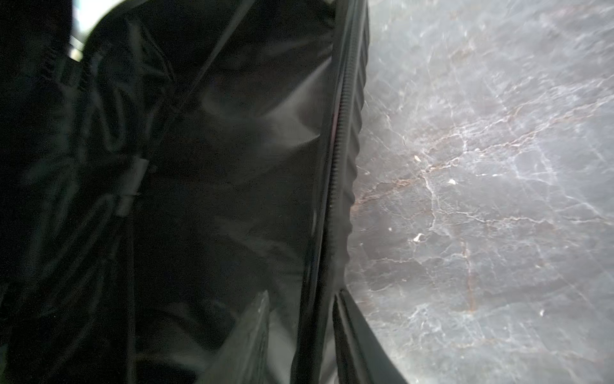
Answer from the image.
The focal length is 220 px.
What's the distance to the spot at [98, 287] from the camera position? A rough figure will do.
22 centimeters.
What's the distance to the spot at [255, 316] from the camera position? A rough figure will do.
8 centimeters.
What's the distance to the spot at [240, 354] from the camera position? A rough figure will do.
6 centimeters.
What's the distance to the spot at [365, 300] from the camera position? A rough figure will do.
17 centimeters.
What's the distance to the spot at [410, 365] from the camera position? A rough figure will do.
15 centimeters.
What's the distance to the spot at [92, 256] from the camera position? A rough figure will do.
23 centimeters.
